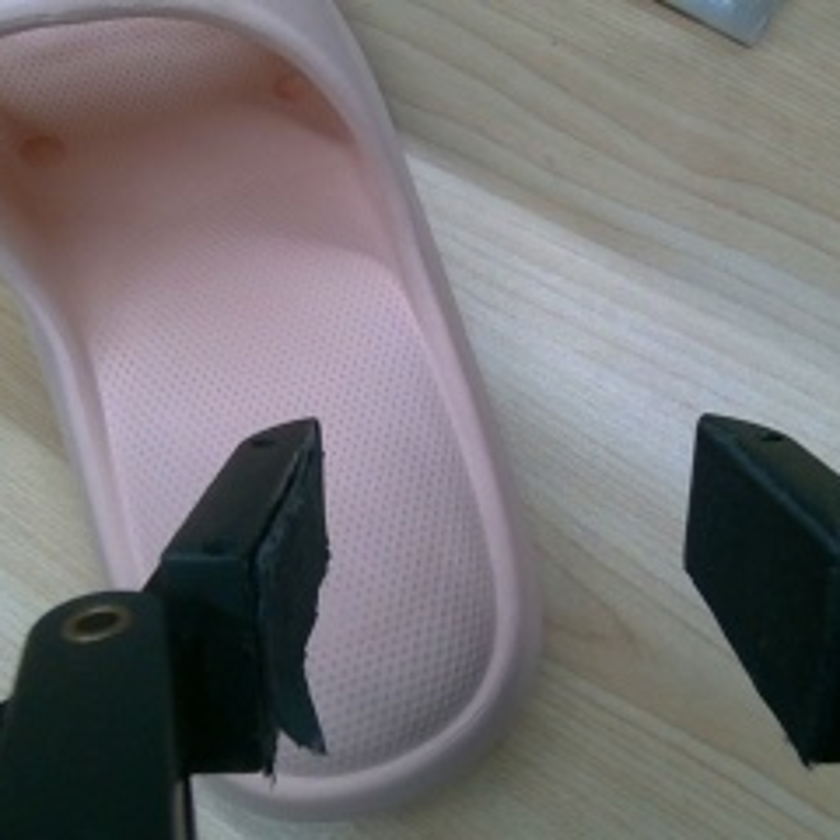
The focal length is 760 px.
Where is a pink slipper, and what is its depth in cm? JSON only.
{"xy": [145, 141], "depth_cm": 19.1}
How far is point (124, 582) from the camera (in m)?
0.153
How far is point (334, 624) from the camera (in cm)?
14.5
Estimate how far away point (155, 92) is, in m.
0.195
